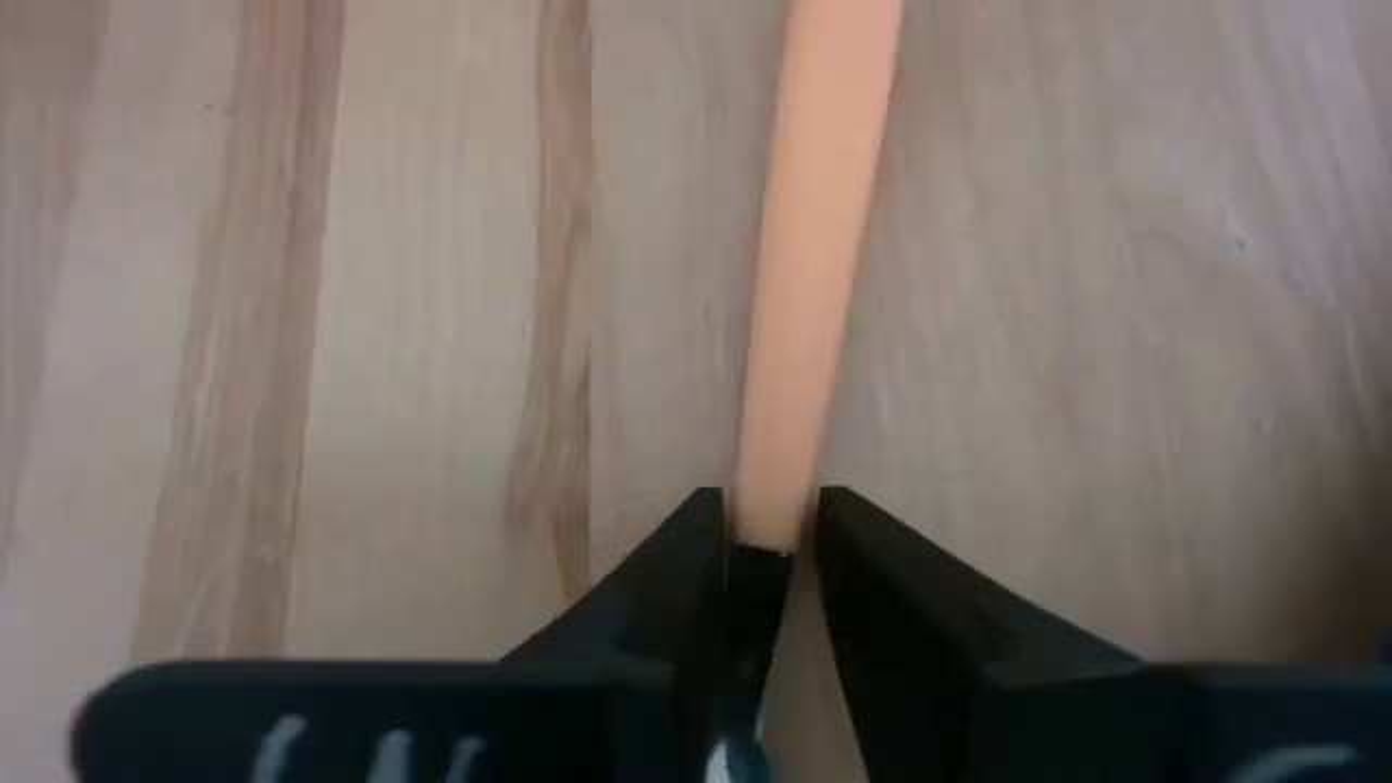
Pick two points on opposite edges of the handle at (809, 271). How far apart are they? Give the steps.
True span ≈ 1.1 cm
Edges: (758, 263), (853, 278)
Span in the image = √((853 − 758)² + (278 − 263)²) = 96 px
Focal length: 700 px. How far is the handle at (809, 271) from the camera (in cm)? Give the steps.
Depth = focal length × true span ÷ span in the image = 700 × 1.1 ÷ 96 = 8.0 cm
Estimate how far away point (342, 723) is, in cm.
3.5
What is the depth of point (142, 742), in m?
0.035
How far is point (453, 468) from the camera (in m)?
0.092
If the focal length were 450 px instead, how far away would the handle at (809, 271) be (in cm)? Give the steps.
Depth = focal length × true span ÷ span in the image = 450 × 1.1 ÷ 96 = 5.2 cm
